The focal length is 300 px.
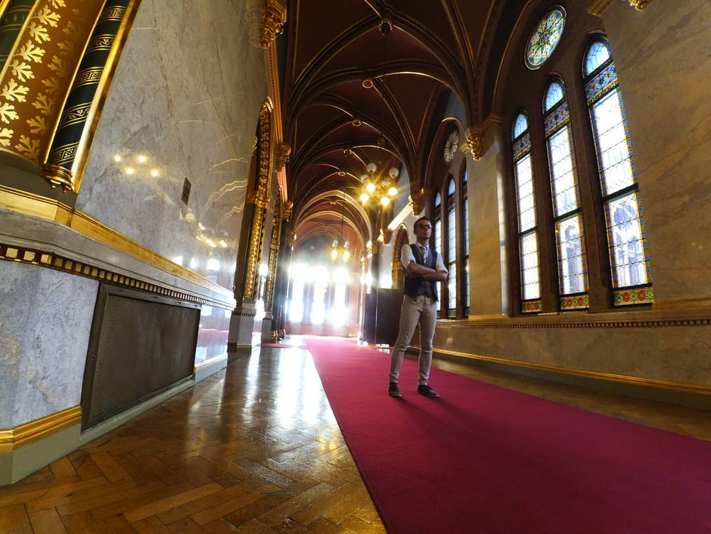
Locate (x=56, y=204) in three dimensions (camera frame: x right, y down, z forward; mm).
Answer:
(-1142, -241, 1165)

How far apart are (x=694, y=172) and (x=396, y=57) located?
8432 mm

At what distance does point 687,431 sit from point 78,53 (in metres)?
4.22

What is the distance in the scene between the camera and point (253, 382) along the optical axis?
3188 mm

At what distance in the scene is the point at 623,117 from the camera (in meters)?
4.36

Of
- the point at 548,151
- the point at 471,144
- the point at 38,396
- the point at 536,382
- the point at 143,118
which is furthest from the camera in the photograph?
the point at 471,144

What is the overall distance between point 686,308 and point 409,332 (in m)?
2.89

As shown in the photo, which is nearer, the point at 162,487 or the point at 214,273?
the point at 162,487

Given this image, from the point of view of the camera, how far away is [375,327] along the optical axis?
40.8 feet

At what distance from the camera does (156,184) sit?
6.27ft

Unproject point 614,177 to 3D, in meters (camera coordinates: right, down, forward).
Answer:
(3.84, -1.32, 4.51)

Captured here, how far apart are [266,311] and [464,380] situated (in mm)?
8007

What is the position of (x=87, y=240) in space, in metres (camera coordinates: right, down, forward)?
(-1.13, -0.11, 1.28)

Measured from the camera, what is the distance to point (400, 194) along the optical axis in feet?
45.2

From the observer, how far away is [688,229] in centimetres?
315

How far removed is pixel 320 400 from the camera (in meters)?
2.52

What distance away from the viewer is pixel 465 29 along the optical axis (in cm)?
736

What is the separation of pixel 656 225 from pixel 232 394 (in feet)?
15.7

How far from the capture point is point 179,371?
8.52ft

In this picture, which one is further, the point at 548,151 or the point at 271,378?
the point at 548,151

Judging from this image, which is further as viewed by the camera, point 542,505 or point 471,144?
point 471,144

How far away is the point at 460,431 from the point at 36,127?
2.56m

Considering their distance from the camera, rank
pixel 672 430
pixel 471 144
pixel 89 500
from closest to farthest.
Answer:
pixel 89 500 → pixel 672 430 → pixel 471 144
